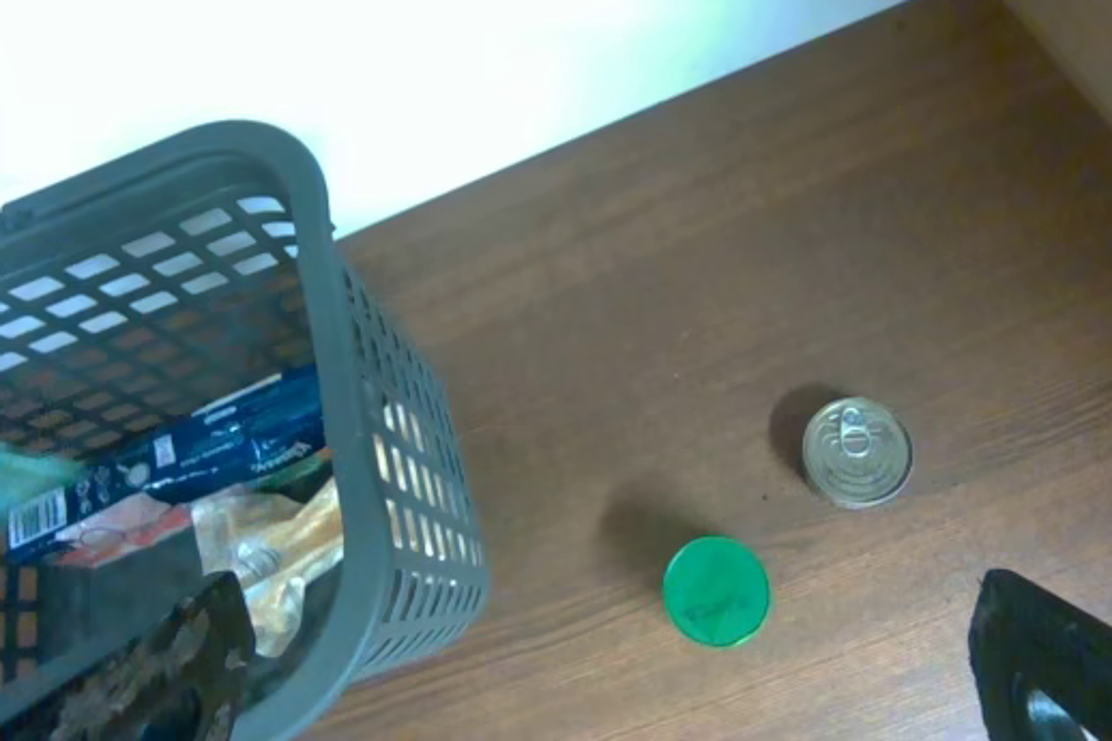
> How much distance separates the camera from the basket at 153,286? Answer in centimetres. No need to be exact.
43 cm.
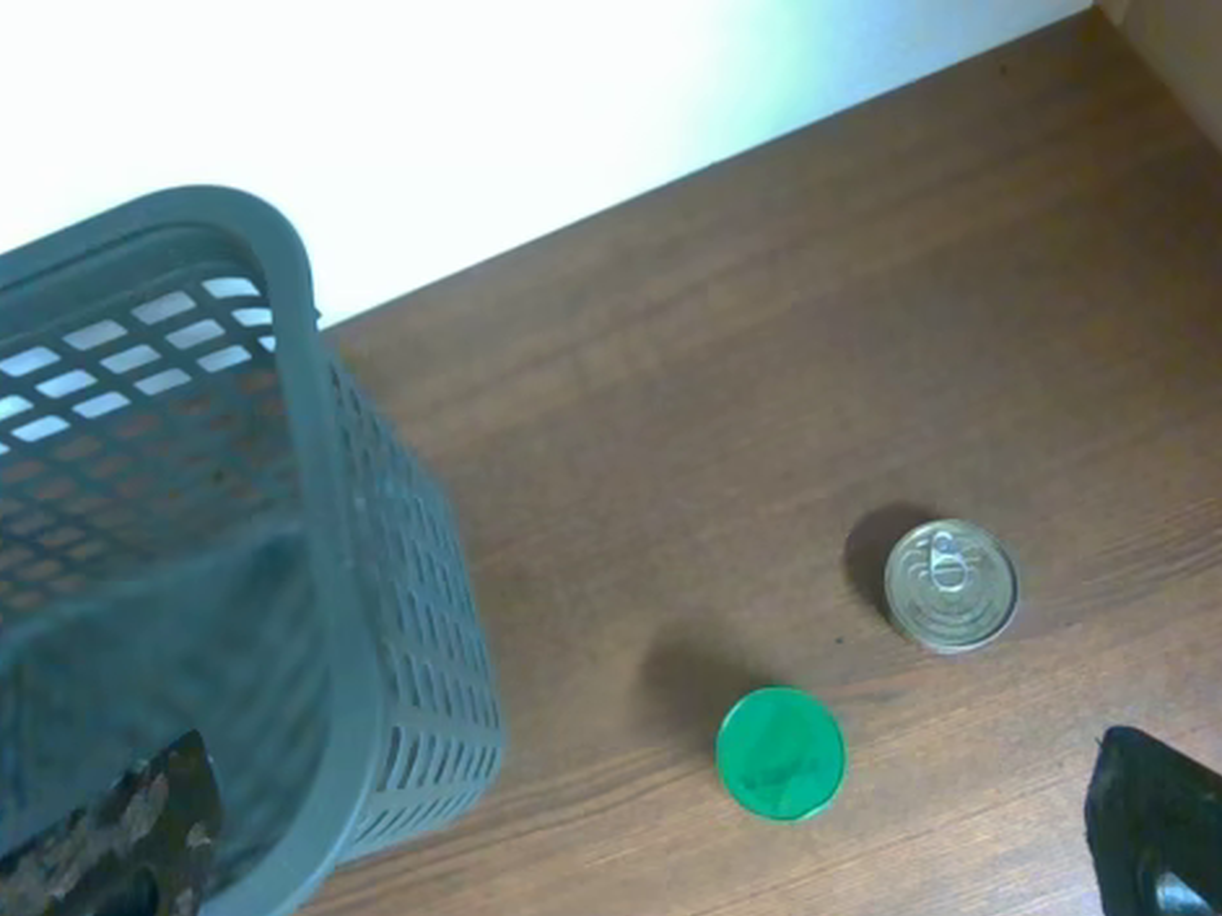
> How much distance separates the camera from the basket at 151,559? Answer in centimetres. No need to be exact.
58 cm.
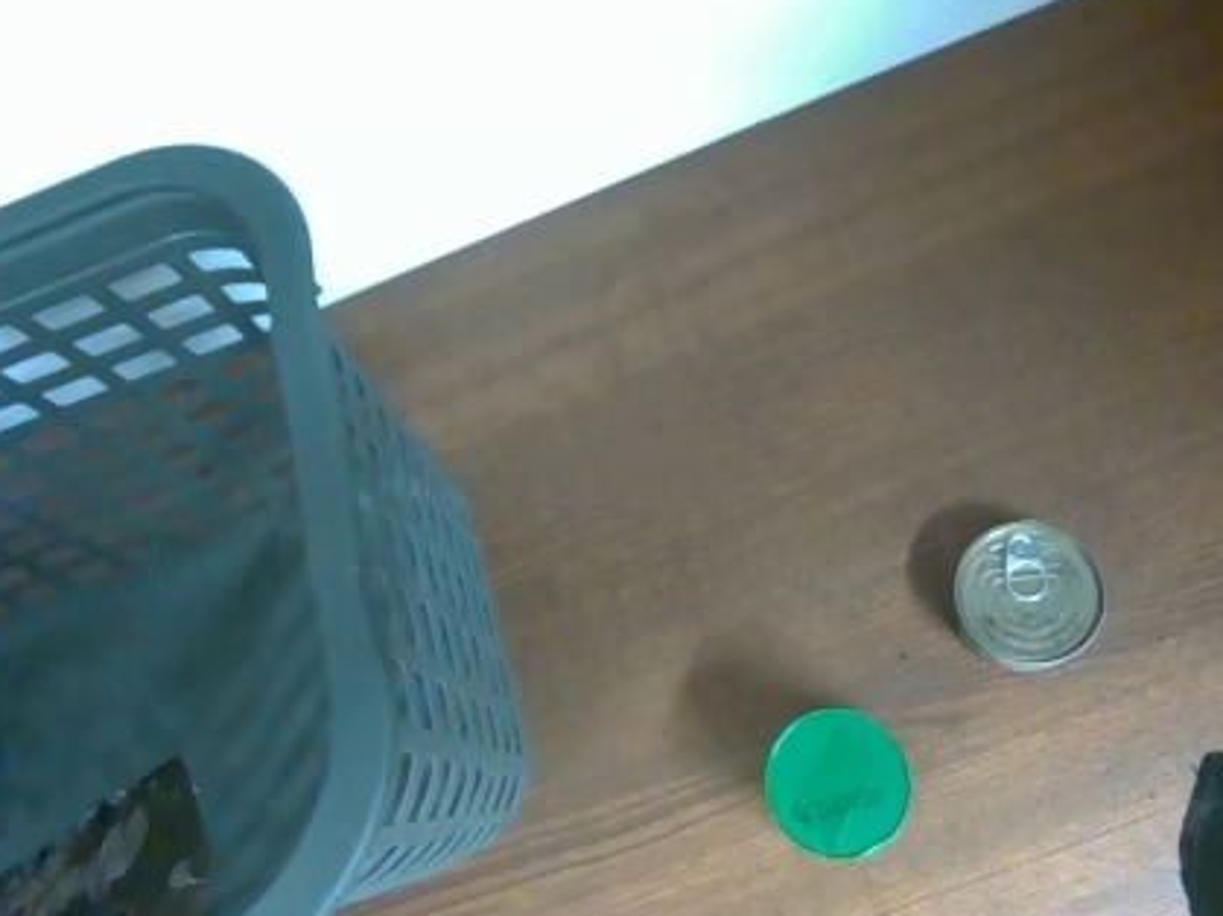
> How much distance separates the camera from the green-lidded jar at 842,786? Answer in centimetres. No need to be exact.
43 cm.
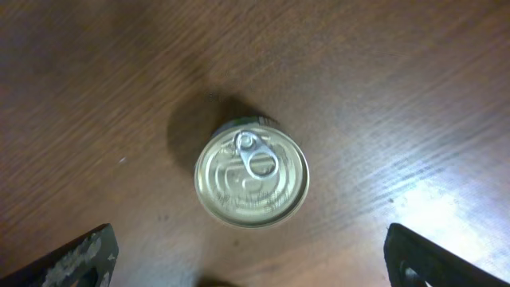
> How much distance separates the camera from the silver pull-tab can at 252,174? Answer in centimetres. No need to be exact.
17 cm.
